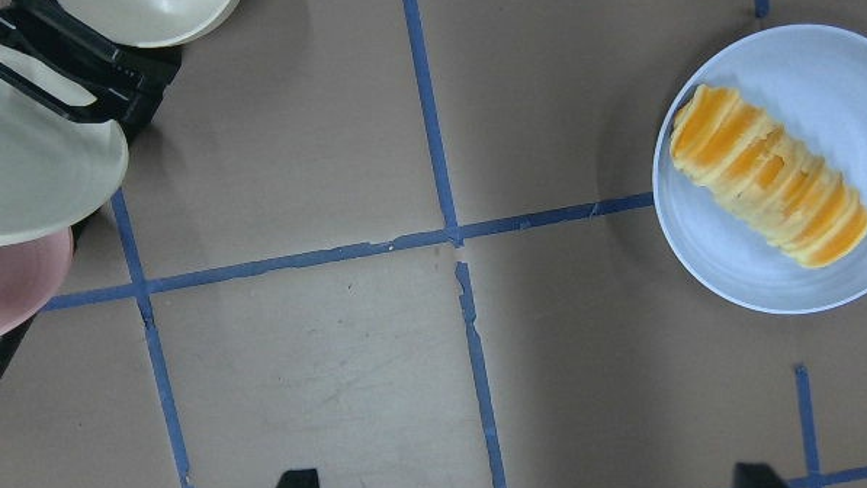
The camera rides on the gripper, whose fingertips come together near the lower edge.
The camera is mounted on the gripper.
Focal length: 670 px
how far ahead of the gripper tips is the plate at pixel (828, 82) along its axis
[A] 337 mm
[B] 693 mm
-> [A]
Would lining up on the bread mean heading right?
[A] Yes
[B] No
-> [A]
How far ahead of the fingertips is the bread, measured along the gripper's pointing direction?
[A] 297 mm
[B] 168 mm
-> [A]
If the end effector should aim straight at the plate at pixel (828, 82), what in-plane move is needed?
[A] right: 240 mm / down: 133 mm
[B] right: 240 mm / up: 133 mm
[C] left: 240 mm / up: 133 mm
[D] left: 240 mm / down: 133 mm
-> [B]
